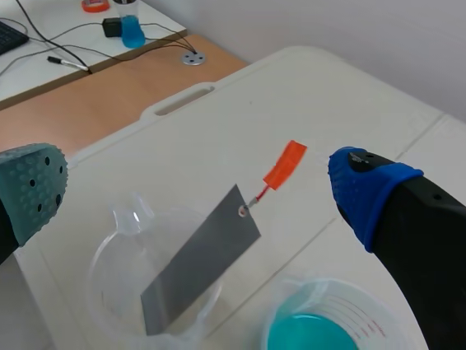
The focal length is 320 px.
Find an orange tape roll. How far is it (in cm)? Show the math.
Location: (95, 4)
Edge pixels: (81, 4), (109, 4)
Apparent size = 109 - 81 = 28 px
Real size ≈ 10.3 cm
Depth = focal length × real size / apparent size = 320 × 10.3 / 28 = 117.7 cm
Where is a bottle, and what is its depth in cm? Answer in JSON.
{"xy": [124, 4], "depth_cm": 87.3}
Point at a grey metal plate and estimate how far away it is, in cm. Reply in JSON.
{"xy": [198, 263], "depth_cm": 23.2}
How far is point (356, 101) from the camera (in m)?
0.492
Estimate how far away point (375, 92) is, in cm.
50.7
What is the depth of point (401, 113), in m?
0.477
